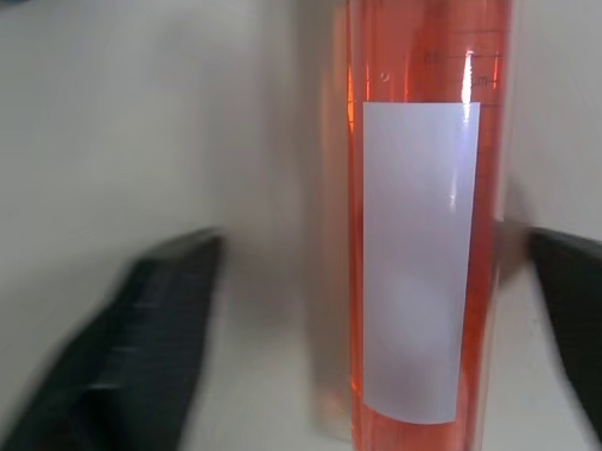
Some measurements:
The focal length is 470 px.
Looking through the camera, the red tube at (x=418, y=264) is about 80 millimetres away.
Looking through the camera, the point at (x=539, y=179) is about 96 millimetres away.
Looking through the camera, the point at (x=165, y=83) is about 101 millimetres away.
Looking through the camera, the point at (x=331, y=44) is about 96 millimetres away.
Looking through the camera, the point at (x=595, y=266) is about 75 millimetres away.
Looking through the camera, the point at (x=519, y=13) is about 80 millimetres away.
